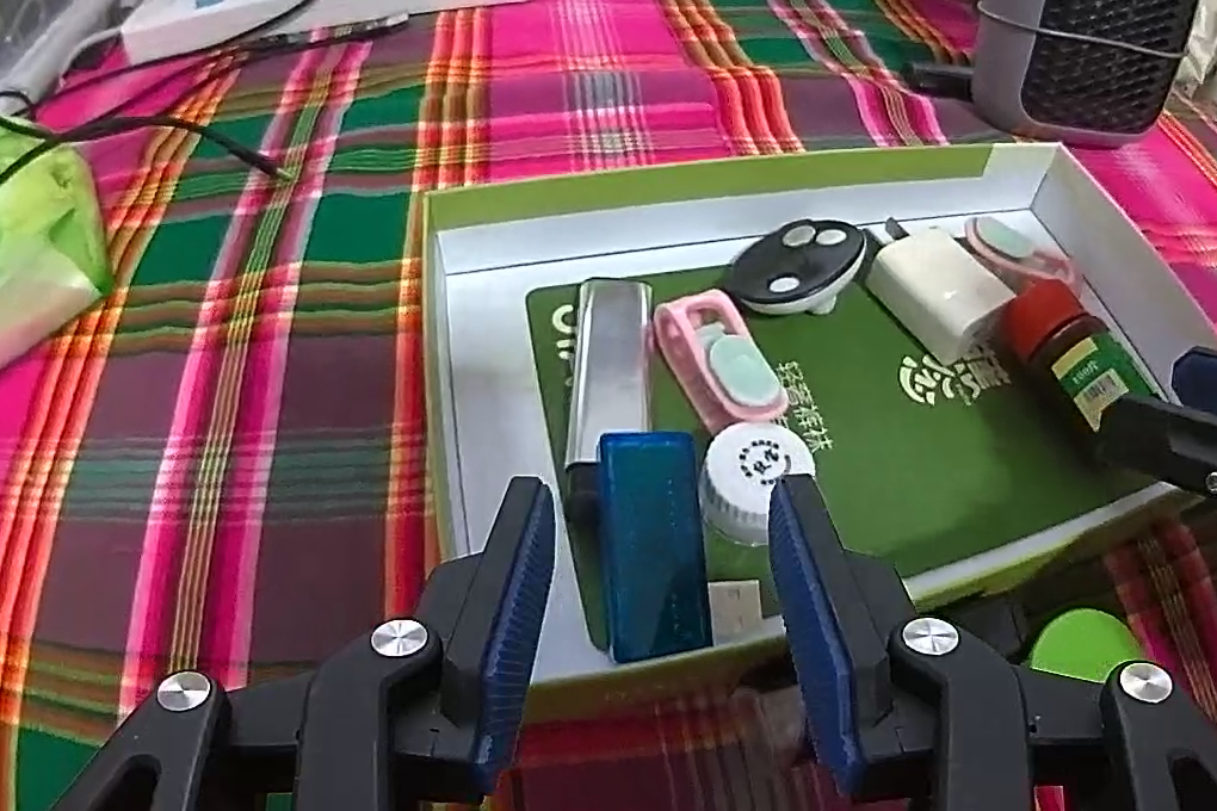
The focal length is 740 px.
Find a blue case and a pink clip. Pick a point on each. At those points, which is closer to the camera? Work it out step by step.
Blue case: pixel (647, 474), depth: about 16.2 cm
Pink clip: pixel (673, 328), depth: about 20.3 cm
Comparison: 16.2 < 20.3
Closer: blue case
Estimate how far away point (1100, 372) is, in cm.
18.4
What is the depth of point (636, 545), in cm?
15.4
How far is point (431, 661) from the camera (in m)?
0.075
